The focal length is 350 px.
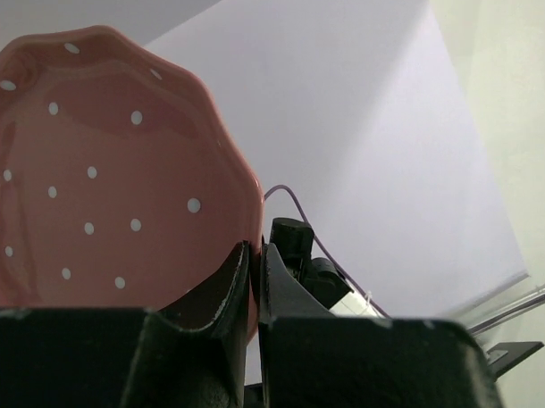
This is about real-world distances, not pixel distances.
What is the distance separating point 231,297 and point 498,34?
1.159 m

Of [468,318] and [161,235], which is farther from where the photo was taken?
[468,318]

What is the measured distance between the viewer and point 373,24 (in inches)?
32.41

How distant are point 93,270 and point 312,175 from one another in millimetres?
731

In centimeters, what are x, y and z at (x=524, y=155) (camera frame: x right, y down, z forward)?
(73.1, -14.0, 100.9)

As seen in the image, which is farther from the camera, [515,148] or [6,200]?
[515,148]

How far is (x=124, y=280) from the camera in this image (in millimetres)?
180

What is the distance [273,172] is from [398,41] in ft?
1.426

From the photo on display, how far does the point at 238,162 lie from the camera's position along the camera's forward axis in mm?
149

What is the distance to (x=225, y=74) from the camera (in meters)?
0.815

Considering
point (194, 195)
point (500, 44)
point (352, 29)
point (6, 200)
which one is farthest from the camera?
point (500, 44)

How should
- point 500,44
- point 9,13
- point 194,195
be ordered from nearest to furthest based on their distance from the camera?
point 194,195 < point 9,13 < point 500,44

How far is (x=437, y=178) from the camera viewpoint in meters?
0.910

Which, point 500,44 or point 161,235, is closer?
point 161,235

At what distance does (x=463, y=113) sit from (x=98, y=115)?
936 millimetres

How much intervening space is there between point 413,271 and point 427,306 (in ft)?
0.389

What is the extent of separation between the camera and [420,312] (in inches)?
38.69

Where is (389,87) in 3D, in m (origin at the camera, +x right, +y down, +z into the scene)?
(0.287, -0.286, 0.854)

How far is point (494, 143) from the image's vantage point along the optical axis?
989mm

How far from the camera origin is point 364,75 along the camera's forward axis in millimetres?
843

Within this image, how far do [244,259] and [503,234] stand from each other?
1.062 metres

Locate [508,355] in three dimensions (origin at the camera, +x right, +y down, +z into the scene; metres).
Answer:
(0.622, 0.400, 0.909)

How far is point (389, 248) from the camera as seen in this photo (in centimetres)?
93.6
